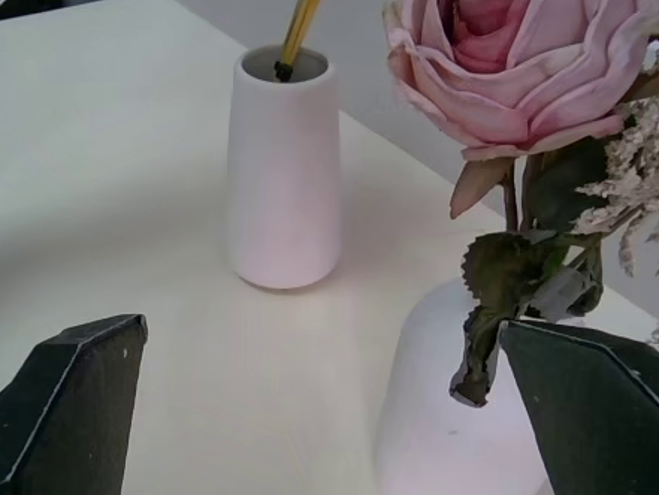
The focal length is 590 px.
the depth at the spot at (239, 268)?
37.2 cm
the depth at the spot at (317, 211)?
35.0 cm
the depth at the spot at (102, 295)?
37.5 cm
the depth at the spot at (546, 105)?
12.1 cm
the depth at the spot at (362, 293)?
39.9 cm
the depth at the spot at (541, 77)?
11.9 cm
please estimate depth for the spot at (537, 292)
15.1 cm
